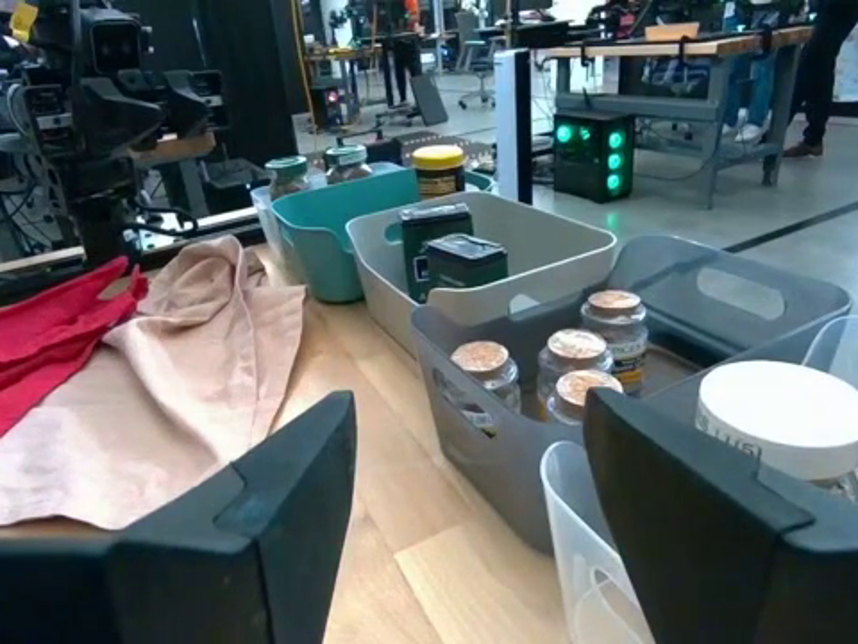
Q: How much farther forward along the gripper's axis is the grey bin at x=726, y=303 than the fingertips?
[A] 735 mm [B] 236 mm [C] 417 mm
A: B
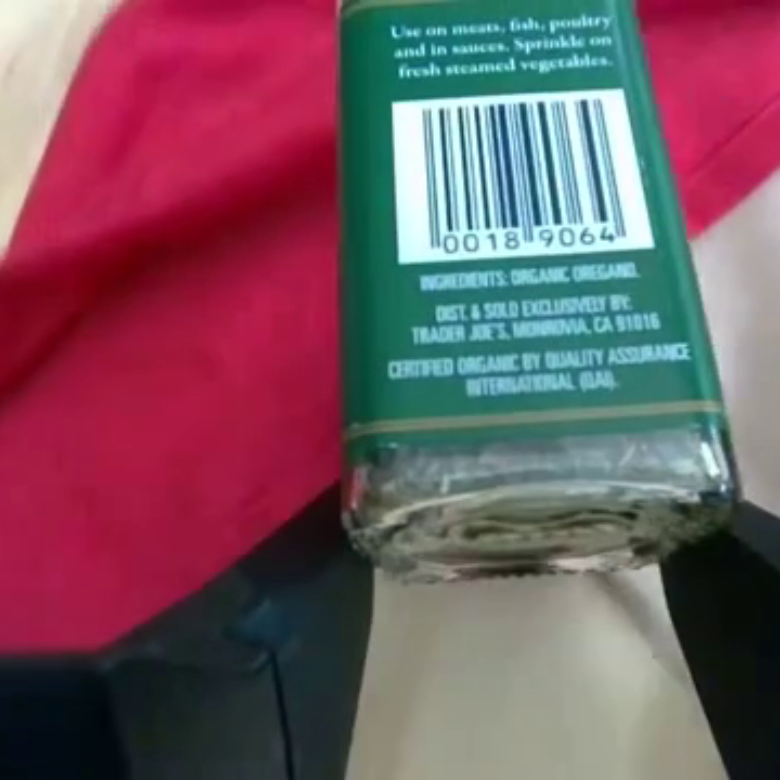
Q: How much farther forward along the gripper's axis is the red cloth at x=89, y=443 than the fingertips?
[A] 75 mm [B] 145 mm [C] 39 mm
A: C
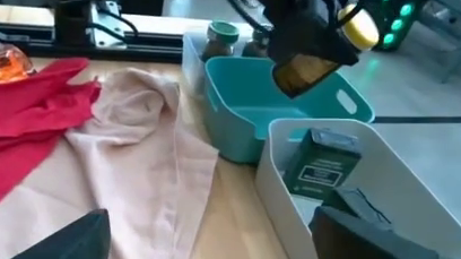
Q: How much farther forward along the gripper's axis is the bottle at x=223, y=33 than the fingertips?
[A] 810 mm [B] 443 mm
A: B
